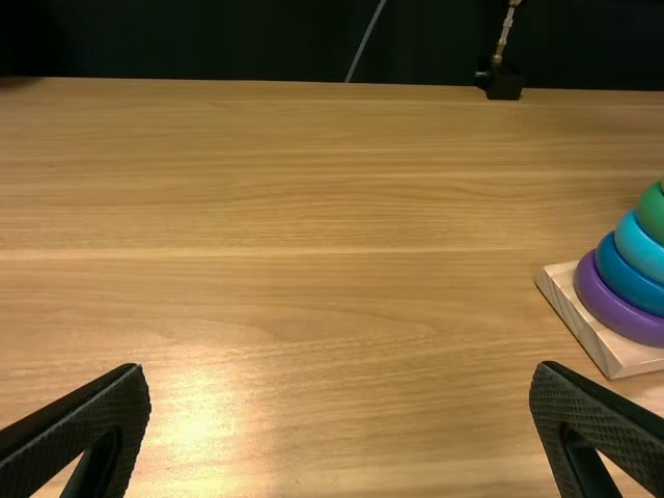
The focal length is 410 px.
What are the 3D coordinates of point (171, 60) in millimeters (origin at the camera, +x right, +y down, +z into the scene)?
(-222, -252, 545)

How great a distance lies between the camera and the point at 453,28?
1.801 ft

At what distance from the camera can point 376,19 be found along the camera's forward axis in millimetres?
529

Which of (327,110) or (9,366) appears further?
(327,110)

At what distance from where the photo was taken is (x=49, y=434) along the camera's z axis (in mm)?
61

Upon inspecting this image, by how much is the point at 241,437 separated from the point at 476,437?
0.123 meters

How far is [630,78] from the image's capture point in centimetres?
61.0

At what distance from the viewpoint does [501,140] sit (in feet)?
1.539

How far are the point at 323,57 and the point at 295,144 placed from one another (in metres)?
0.195

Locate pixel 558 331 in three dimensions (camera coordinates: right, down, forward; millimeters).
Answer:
(147, 56, 266)

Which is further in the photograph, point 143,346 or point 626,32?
point 626,32

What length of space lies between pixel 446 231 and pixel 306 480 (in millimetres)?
220

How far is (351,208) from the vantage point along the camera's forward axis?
0.358 metres

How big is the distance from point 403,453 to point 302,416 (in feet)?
0.181

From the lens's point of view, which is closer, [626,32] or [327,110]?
[327,110]

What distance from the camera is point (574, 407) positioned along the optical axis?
0.068m

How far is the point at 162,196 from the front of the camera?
1.170 feet
